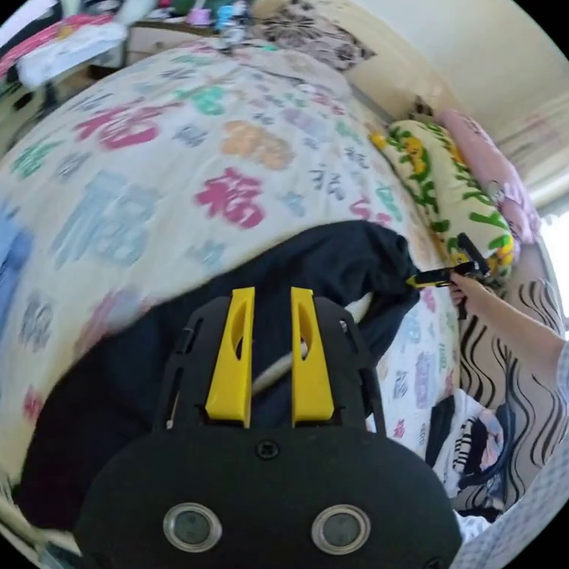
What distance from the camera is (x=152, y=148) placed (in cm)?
28.8

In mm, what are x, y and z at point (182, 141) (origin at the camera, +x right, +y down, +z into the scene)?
(-198, -284, 326)

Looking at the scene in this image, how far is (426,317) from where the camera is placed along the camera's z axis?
1.878 ft

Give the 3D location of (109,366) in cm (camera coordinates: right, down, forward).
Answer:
(-21.0, 9.9, 18.6)

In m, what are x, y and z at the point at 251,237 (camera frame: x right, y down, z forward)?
(-0.055, -0.079, 0.339)

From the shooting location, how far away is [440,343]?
1.996 feet

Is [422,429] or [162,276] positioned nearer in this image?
[162,276]

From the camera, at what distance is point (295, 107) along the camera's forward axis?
57.8cm

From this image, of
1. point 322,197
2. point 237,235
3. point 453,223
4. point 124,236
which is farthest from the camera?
point 453,223

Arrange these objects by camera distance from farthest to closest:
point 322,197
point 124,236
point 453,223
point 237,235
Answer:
point 453,223 → point 322,197 → point 237,235 → point 124,236

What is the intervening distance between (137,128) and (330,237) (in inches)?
17.70

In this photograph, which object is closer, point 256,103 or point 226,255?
point 226,255

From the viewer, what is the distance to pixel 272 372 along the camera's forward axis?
287mm

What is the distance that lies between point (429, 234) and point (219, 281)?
94.4 centimetres

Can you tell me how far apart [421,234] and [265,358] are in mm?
806

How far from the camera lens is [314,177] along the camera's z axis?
476 mm

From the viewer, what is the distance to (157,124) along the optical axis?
0.298 metres

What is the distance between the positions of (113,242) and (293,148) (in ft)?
1.542

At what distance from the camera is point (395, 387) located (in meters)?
0.415

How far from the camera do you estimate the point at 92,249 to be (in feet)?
0.689

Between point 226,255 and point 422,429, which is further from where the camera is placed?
point 422,429

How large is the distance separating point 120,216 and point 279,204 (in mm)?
281

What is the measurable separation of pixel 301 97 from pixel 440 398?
4.045 ft
